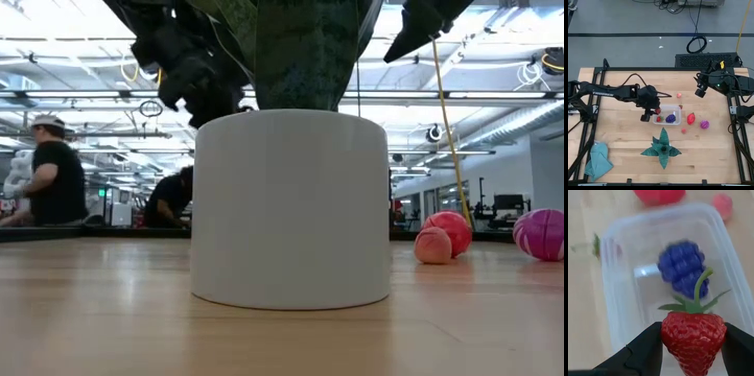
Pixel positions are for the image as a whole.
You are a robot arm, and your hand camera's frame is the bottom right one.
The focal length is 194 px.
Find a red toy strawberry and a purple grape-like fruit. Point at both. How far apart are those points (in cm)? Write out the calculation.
Red toy strawberry: pixel (694, 342), depth ≈ 8.7 cm
Purple grape-like fruit: pixel (680, 264), depth ≈ 18.5 cm
Difference across the image ≈ 5.3 cm
Depth difference = 18.5 - 8.7 = 9.8 cm
Straight-line distance = √(difference across the image² + depth difference²) = √(5.3² + 9.8²) = 11.1 cm
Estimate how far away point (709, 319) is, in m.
0.091
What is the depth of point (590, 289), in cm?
23.0
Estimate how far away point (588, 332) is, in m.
0.214
